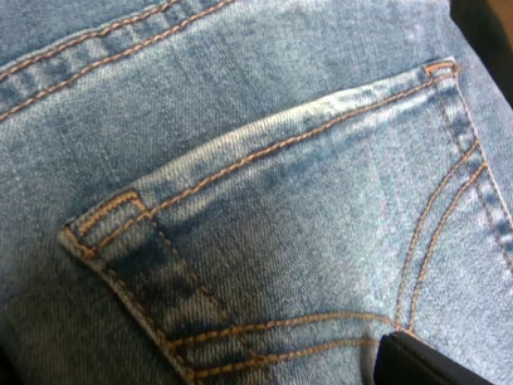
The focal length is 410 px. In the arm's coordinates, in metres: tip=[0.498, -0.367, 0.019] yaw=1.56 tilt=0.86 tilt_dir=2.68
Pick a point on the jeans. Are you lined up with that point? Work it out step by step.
Jeans: pixel (226, 161)
Where the gripper would land if lowered vertically: (209, 353)
Error right in the picture ≈ -0.002 m
Error up in the picture ≈ 0.043 m
Picture right, in the arm's axes = (cos(yaw), sin(yaw)) = (cos(1.56), sin(1.56)) = (0.011, 1.000)
Picture up, in the arm's axes = (-sin(yaw), cos(yaw)) = (-1.000, 0.011)
Move = error right × picture right + error up × picture up = -0.002 × (0.011, 1.000) + 0.043 × (-1.000, 0.011) = (-0.043, -0.002) m
New position = tip + move = (0.498, -0.367) + (-0.043, -0.002) = (0.455, -0.369) m
Distance to move = √((-0.043)² + (-0.002)²) = 0.043 m
Lined up (within 0.02 m)? 0.043 ≥ 0.02, so no
